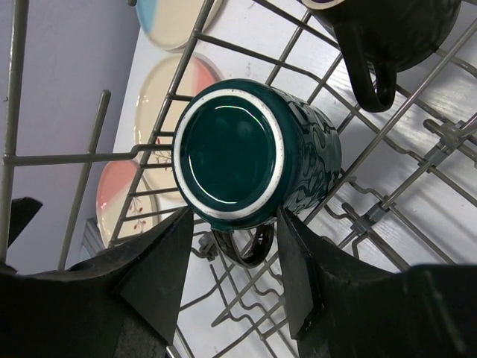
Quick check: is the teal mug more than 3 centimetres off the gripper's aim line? no
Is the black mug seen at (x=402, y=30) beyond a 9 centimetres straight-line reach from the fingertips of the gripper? yes
